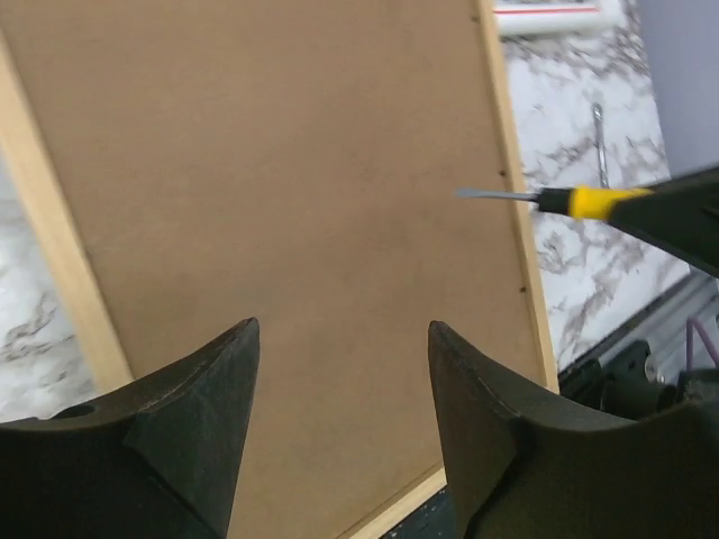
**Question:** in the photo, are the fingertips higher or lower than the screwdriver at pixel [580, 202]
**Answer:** lower

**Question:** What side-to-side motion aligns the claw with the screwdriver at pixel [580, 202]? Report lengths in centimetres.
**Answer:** 11.6 to the right

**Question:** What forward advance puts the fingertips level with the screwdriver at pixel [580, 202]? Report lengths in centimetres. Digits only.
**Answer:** 8.8

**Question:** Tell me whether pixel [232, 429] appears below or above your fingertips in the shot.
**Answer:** below

